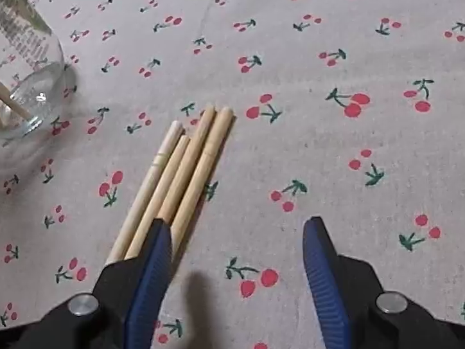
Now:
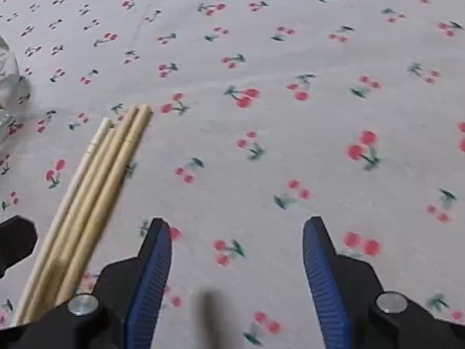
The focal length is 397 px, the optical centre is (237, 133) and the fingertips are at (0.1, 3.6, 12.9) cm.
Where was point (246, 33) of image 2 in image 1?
[343, 23]
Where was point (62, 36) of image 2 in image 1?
[114, 18]
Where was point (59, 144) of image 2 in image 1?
[115, 150]
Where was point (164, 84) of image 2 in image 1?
[246, 81]
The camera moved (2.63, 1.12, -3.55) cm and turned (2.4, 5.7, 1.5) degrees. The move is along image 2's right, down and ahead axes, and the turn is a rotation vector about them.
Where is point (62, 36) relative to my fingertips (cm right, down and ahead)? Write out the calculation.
In image 1: (114, 18)
Lens distortion: too large to triangulate
Estimated depth ≈ 28.8 cm
Right of the camera ≈ -14.0 cm
Down from the camera ≈ -7.8 cm
Offset = (right, down, depth) − fingertips = (-14.0, -7.8, 28.8) − (0.1, 3.6, 12.9) = (-14.1, -11.4, 15.9) cm
Would the fingertips close on that exact spot? no
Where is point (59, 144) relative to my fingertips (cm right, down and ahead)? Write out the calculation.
In image 1: (115, 150)
Lens distortion: noticeable, but triangulation still works here
With the camera's turn undone = (115, 150) rotated by (-2.4, -5.7, -1.5) degrees = (71, 171)
Parallax in y = 171 − 144 = 27 px
Pixels from centre = 171 − 133 = 38 px
Depth = (focal length × move down − pixels from centre × move ahead) / parallax = (397 × 1.12 − 38 × (-3.55)) / 27 = (444.64 − (-134.9)) / 27 = 579.54 / 27 = 21.5 cm
Right of the camera ≈ -10.4 cm
Down from the camera ≈ 0.6 cm
Offset = (right, down, depth) − fingertips = (-10.4, 0.6, 21.5) − (0.1, 3.6, 12.9) = (-10.5, -3.0, 8.6) cm
Would the fingertips close on that exact spot? no
